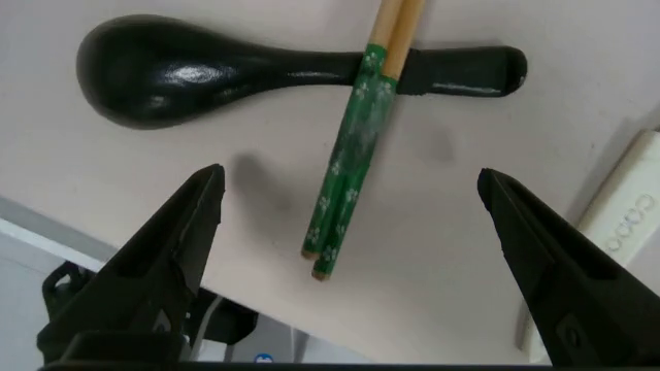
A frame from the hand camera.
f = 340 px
Q: Give the depth of point [286, 98] relative to the camera.
A: approx. 13.6 centimetres
Q: What's the depth of point [372, 111] in this frame?
A: approx. 12.2 centimetres
Q: Is point [627, 309] nearer to the point the photo was taken from than point [288, 214]? Answer yes or no.
A: yes
Q: camera to point [422, 276] distance pls
A: approx. 15.3 centimetres
